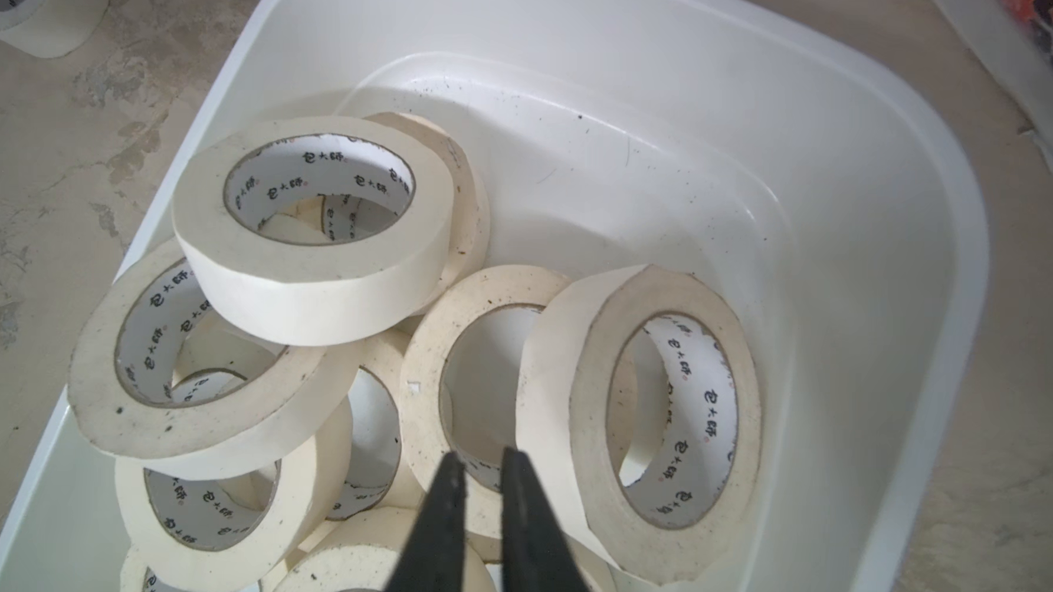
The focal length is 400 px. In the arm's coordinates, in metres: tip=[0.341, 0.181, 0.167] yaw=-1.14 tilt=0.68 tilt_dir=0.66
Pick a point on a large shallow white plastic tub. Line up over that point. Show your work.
Large shallow white plastic tub: at (673, 131)
Spot straight below the gripper: (517, 417)
Error right in the picture ≈ 0.087 m
Error up in the picture ≈ 0.144 m
Picture right, in the arm's axes = (cos(yaw), sin(yaw)) = (cos(-1.14), sin(-1.14)) = (0.418, -0.909)
Picture up, in the arm's axes = (-sin(yaw), cos(yaw)) = (0.909, 0.418)
Move = error right × picture right + error up × picture up = 0.087 × (0.418, -0.909) + 0.144 × (0.909, 0.418) = (0.167, -0.019) m
Target = tip + move = (0.341, 0.181) + (0.167, -0.019) = (0.508, 0.162) m
Length of the move = √(0.167² + (-0.019)²) = 0.168 m
Already lined up (within 0.02 m)? 0.168 ≥ 0.02, so no
